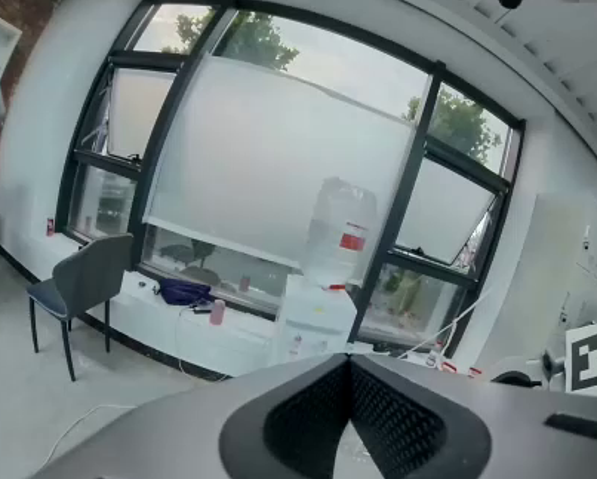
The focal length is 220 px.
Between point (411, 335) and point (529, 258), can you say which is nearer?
point (529, 258)

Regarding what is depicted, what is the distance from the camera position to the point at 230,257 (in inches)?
63.82

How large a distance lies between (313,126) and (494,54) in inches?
57.30

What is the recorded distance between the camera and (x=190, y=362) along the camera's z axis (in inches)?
50.48

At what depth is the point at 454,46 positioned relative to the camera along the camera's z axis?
3.448ft

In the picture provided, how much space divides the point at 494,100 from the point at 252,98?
1.96 m

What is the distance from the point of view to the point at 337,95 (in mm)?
1400

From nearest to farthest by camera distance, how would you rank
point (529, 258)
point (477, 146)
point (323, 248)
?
point (323, 248) < point (529, 258) < point (477, 146)

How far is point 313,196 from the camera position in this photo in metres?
1.48

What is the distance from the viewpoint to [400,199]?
4.472 feet

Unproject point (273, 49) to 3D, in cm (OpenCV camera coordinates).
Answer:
(-25.6, -138.1, 140.3)

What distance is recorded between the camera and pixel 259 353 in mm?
1246

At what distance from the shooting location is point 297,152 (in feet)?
4.79

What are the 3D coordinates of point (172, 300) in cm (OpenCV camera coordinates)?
(-79.0, 36.4, 134.2)

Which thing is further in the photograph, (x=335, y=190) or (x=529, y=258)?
(x=529, y=258)

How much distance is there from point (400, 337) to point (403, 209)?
104.7 centimetres

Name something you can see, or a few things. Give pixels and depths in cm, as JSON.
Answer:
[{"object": "dispenser", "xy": [317, 318], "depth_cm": 85.3}]

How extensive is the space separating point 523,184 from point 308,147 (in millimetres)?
1696
